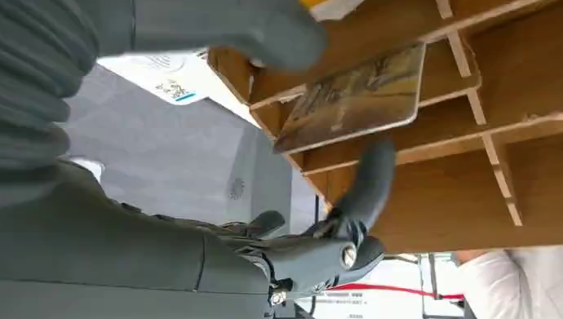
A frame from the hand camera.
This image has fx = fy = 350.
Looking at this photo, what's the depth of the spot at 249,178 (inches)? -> 53 inches from the camera.
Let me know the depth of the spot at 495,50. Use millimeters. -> I'd estimate 151 millimeters.
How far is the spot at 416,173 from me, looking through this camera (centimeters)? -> Roughly 23 centimeters.
